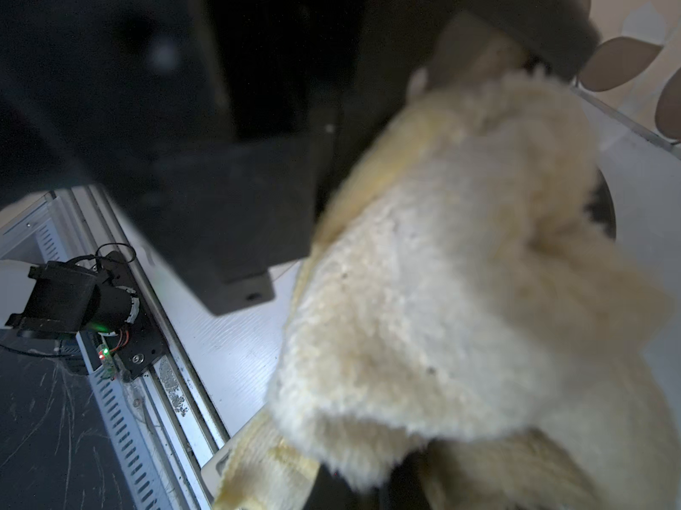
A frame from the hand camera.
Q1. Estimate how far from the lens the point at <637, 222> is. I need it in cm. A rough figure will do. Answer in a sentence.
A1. The estimated depth of the point at <637, 222> from the camera is 37 cm.

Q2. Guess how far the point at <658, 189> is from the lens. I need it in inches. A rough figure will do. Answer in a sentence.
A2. Relative to the camera, the point at <658, 189> sits at a depth of 15 in.

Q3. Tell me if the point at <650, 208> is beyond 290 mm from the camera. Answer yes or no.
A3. yes

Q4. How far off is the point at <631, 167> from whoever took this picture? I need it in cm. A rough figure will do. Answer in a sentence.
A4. Relative to the camera, the point at <631, 167> sits at a depth of 39 cm.

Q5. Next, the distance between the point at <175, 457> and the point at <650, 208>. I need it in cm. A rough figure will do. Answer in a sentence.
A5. The 3D distance between the point at <175, 457> and the point at <650, 208> comes to 71 cm.

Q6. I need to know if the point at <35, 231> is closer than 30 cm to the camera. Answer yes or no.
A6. no

